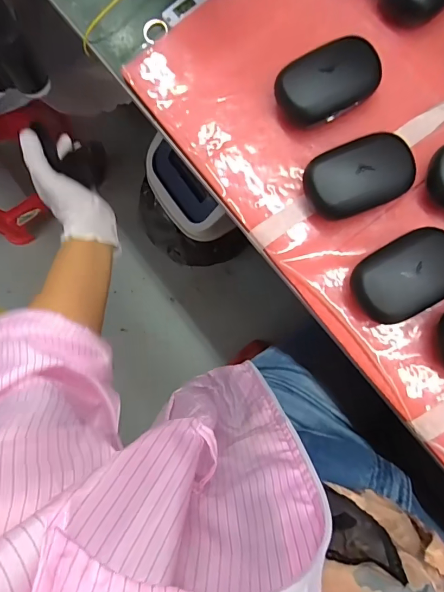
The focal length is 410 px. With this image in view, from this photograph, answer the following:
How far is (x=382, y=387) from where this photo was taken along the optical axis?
13.18 inches

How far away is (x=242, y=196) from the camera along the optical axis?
0.362 metres

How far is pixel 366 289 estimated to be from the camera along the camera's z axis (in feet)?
1.018

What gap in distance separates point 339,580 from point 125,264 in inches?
40.26

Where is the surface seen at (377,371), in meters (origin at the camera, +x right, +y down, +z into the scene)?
(0.128, 0.062, 0.334)

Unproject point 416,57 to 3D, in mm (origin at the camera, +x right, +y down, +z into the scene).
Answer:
(170, -208, 354)

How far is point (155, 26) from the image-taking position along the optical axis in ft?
1.308

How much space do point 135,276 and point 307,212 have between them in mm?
849

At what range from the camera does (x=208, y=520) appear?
0.693 feet

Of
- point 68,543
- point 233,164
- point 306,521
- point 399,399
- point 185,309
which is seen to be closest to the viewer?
point 68,543

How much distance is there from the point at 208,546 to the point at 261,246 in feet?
0.782

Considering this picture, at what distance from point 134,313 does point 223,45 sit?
0.846 m

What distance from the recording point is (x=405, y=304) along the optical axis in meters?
0.309

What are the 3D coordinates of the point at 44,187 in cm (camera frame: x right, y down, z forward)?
(-18.9, -11.6, 43.2)

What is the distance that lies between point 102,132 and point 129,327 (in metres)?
0.537

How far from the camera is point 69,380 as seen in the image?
327 millimetres

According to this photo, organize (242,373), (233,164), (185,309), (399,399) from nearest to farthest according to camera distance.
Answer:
(399,399), (233,164), (242,373), (185,309)

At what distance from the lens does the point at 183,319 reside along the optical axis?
1.127 m

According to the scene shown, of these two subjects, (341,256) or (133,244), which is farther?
(133,244)

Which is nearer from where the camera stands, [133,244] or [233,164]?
[233,164]

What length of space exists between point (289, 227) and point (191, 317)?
0.793 m

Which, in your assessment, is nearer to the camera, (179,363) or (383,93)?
(383,93)

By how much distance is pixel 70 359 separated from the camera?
0.357 m
